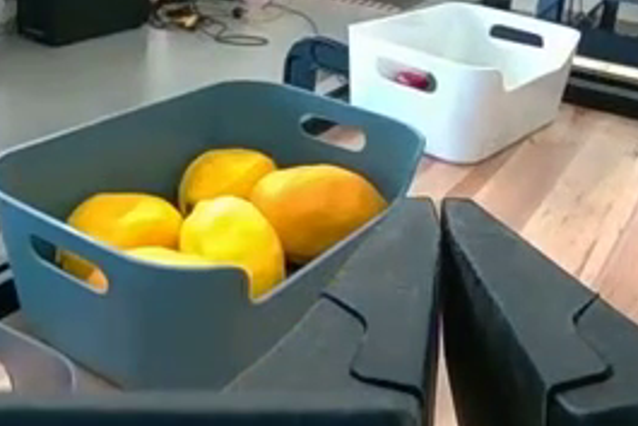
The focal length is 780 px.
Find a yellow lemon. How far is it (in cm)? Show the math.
Position in the image: (227, 169)
Edge pixels: (182, 184), (273, 162)
Size in the image = √((273 - 182)² + (184 - 162)²) = 94 px
Actual size ≈ 5.3 cm
Depth = focal length × actual size / size in the image = 780 × 5.3 / 94 = 44.0 cm
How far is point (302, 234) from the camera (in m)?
0.414
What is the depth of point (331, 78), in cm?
73.3
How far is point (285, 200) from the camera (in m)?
0.416
